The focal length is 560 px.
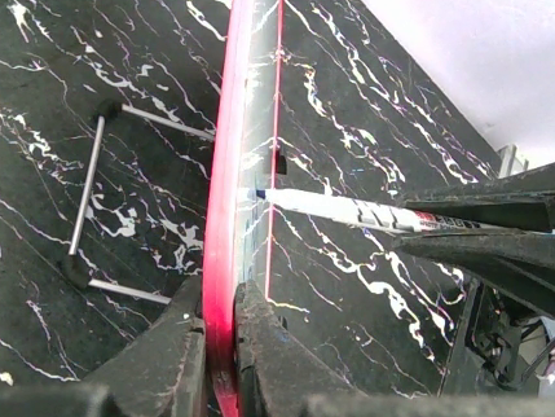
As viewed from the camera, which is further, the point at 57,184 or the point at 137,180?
the point at 137,180

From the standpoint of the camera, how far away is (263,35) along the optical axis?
15.4 centimetres

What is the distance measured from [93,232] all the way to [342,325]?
230mm

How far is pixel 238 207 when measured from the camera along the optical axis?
0.411ft

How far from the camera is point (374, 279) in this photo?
1.780 feet

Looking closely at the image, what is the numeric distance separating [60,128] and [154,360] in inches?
13.74

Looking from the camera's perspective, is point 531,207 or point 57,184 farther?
point 57,184

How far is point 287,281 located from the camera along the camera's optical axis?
47.1 cm

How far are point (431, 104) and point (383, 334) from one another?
1.232ft

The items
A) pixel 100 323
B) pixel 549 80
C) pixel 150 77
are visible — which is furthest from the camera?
pixel 549 80

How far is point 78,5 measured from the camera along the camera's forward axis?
45.4 cm

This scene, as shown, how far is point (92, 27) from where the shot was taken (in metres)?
0.454

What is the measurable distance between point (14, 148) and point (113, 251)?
3.81 inches

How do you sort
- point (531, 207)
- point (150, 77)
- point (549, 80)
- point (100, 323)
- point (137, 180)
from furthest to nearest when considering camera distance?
point (549, 80), point (150, 77), point (137, 180), point (100, 323), point (531, 207)

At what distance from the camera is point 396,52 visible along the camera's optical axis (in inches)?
30.53

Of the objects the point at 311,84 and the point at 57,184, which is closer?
the point at 57,184

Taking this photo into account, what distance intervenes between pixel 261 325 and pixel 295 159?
44.6 cm

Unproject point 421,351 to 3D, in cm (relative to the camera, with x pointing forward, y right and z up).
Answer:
(54.2, 13.6, -13.6)

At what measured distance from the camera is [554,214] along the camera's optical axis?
21.8cm

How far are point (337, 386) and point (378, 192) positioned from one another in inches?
21.26

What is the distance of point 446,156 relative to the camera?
2.417 ft

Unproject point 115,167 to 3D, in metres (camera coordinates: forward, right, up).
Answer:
(0.411, -0.121, 0.031)

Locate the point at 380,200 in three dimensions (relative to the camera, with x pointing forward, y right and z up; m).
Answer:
(0.606, 0.108, 0.009)
